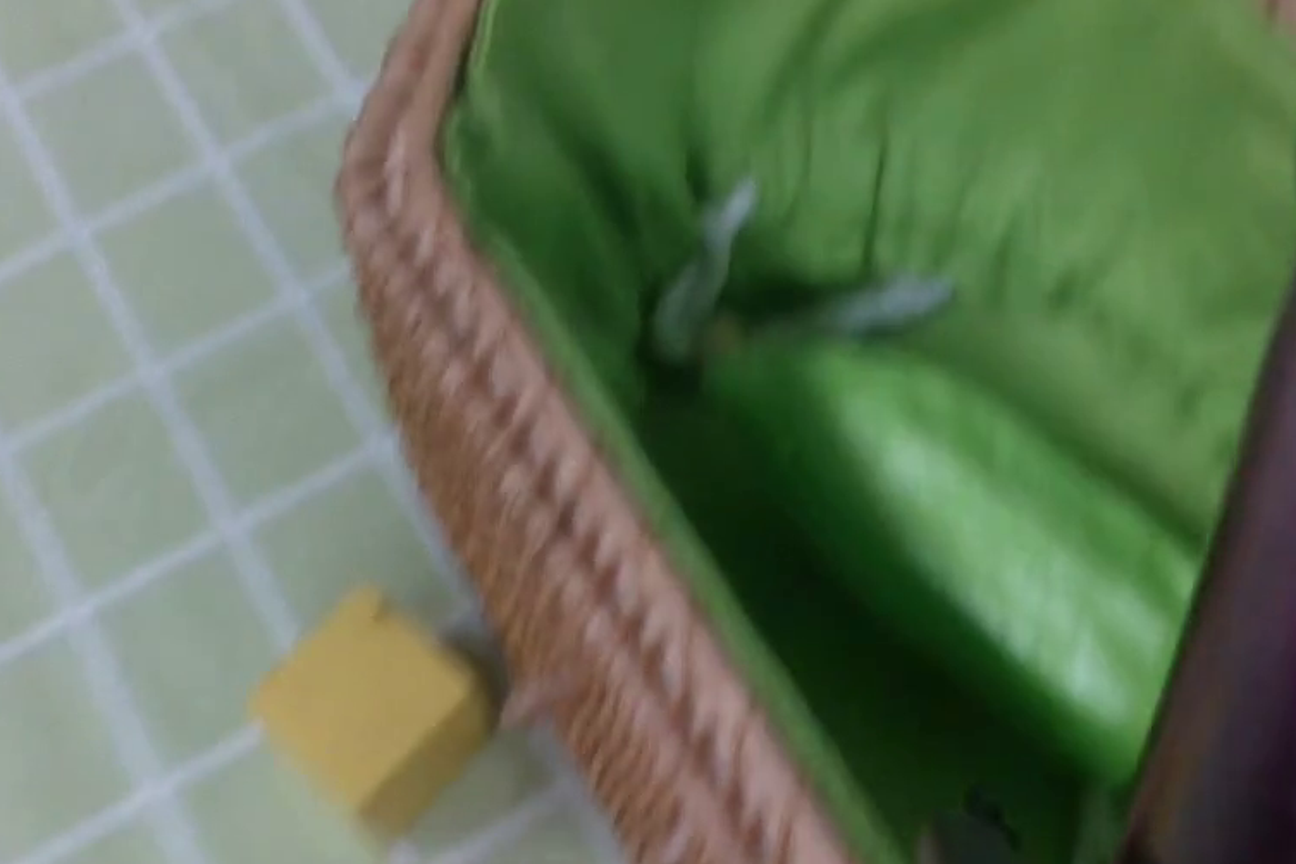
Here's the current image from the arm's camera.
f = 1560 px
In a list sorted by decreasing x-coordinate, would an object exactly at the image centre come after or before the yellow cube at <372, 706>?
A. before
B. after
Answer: A
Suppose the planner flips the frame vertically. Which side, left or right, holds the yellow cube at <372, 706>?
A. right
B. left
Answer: B
